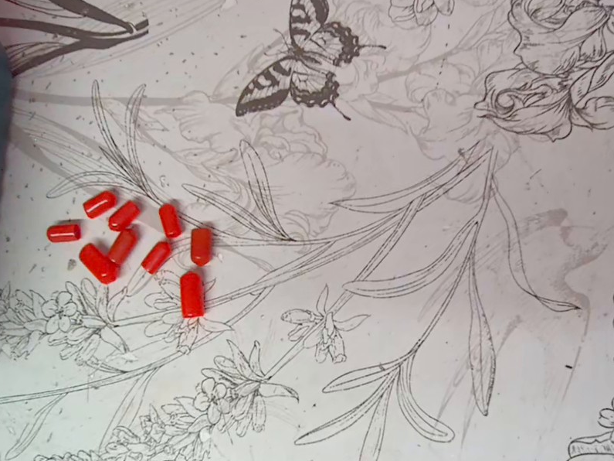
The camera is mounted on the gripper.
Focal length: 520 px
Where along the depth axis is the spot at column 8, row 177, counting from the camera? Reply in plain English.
Approximately 12.6in.
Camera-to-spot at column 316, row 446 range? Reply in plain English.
Roughly 10.5in.
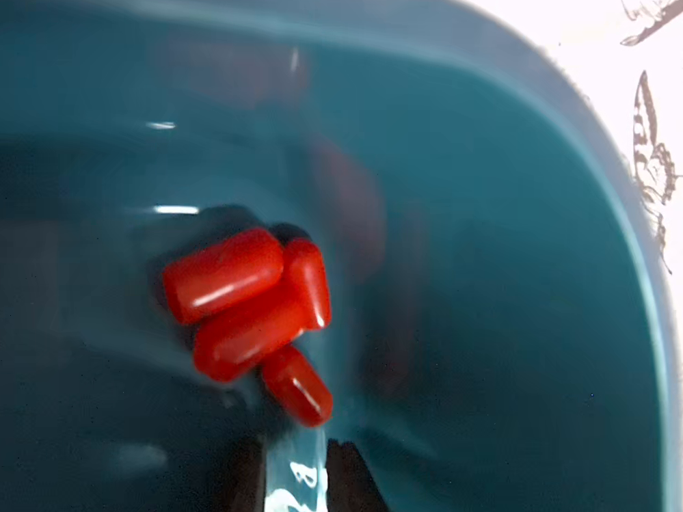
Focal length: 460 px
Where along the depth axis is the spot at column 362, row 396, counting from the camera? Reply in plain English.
Approximately 4.4in.
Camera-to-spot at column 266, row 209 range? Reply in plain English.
Roughly 3.7in.
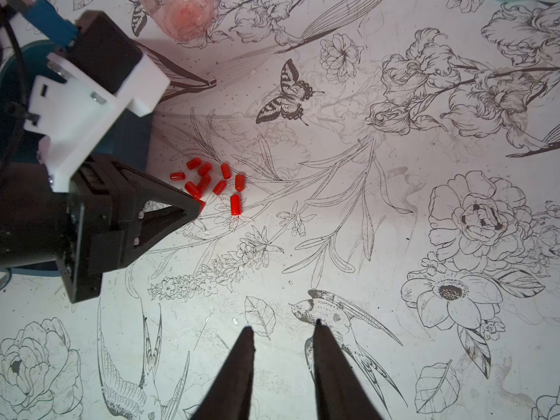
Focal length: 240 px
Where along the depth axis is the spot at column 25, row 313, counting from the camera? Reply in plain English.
Approximately 12.2in.
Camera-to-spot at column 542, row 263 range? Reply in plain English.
Roughly 9.6in.
